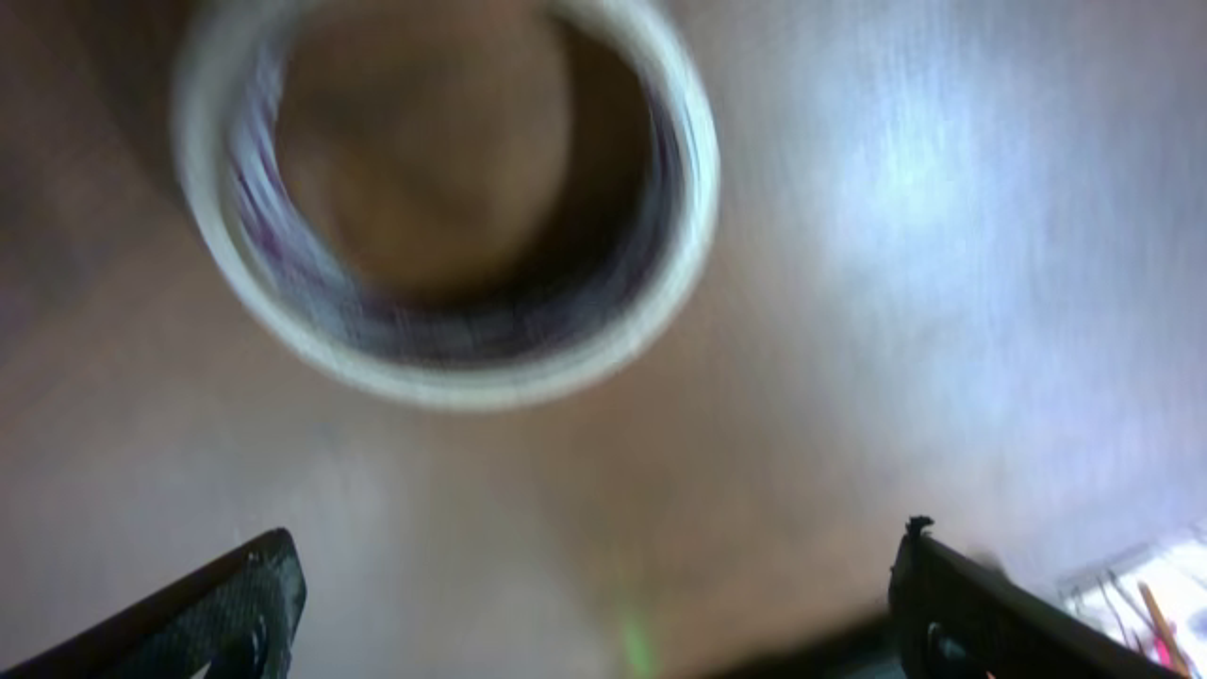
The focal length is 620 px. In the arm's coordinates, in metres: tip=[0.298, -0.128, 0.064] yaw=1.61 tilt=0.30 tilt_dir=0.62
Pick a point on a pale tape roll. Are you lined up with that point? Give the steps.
Pale tape roll: pixel (466, 389)
Going straight down, the gripper lands at: (557, 341)
Offset right in the image ≈ -0.021 m
Offset up in the image ≈ -0.006 m
Image right, in the arm's axes = (cos(yaw), sin(yaw)) = (cos(1.61), sin(1.61)) = (-0.039, 0.999)
Image up, in the arm's axes = (-sin(yaw), cos(yaw)) = (-0.999, -0.039)
Move = offset right · image right + offset up · image up = -0.021 · (-0.039, 0.999) + (-0.006) · (-0.999, -0.039) = (0.007, -0.021) m
Goal = tip + move = (0.298, -0.128) + (0.007, -0.021) = (0.305, -0.149) m
Length of the move = √(0.007² + (-0.021)²) = 0.022 m
Lined up (within 0.02 m)? 0.022 ≥ 0.02, so no
